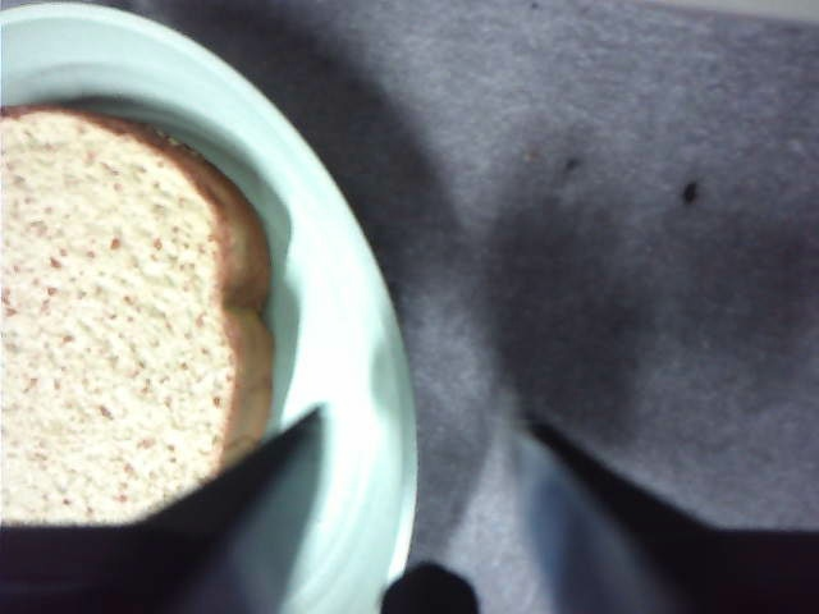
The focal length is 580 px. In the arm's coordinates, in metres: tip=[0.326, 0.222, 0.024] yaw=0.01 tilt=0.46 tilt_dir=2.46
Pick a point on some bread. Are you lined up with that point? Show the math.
Bread: pixel (104, 321)
Spot straight below the gripper: (419, 416)
Gap right in the picture ≈ -0.085 m
Gap up in the picture ≈ 0.019 m
Picture right, in the arm's axes = (cos(yaw), sin(yaw)) = (cos(0.01), sin(0.01)) = (1.000, 0.010)
Picture up, in the arm's axes = (-sin(yaw), cos(yaw)) = (-0.010, 1.000)
Move = gap right × picture right + gap up × picture up = -0.085 × (1.000, 0.010) + 0.019 × (-0.010, 1.000) = (-0.085, 0.018) m
Goal = tip + move = (0.326, 0.222) + (-0.085, 0.018) = (0.241, 0.240) m
Length of the move = √((-0.085)² + 0.018²) = 0.087 m
Lined up (within 0.02 m)? 0.087 ≥ 0.02, so no
